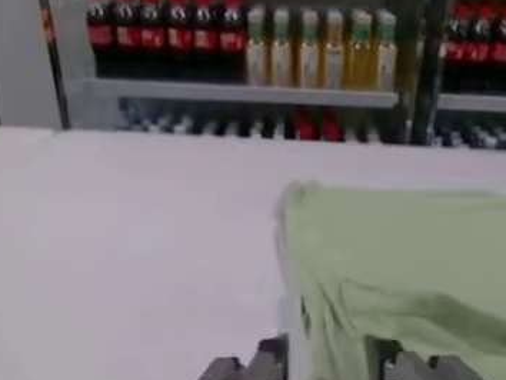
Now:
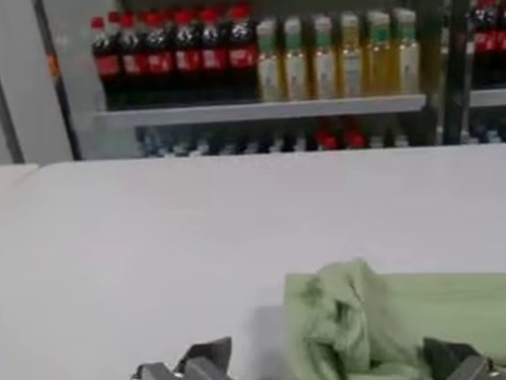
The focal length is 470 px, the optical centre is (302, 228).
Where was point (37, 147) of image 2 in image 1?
[13, 106]
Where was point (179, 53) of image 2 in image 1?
[171, 30]
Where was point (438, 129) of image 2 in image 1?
[407, 126]
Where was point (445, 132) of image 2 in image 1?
[413, 129]
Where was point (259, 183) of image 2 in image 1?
[256, 162]
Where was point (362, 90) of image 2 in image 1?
[341, 83]
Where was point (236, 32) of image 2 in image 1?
[228, 16]
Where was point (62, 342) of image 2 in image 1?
[108, 272]
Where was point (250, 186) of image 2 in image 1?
[248, 164]
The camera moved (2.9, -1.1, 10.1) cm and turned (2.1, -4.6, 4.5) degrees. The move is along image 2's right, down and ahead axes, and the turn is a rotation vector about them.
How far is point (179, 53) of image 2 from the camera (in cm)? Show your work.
Match in image 1: (171, 30)
Lens distortion: small
Corrected for the turn = (171, 30) rotated by (-2.1, 4.6, -4.5) degrees = (199, 63)
Shift in x = 199 - 179 = 20 px
Pixels from centre = 199 - 302 = -103 px
Depth = (focal length * move right - pixels from centre * move ahead) / shift = (470 * 2.9 - (-103) * 10.1) / 20 = (1363 - (-1040.3)) / 20 = 2403.3 / 20 = 120.2 cm
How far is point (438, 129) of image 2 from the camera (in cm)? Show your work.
Match in image 1: (407, 126)
Lens distortion: small
Corrected for the turn = (407, 126) rotated by (-2.1, 4.6, -4.5) degrees = (439, 132)
Shift in y = 132 - 129 = 3 px, too small to triangulate
Estimated depth ~ 116.8 cm
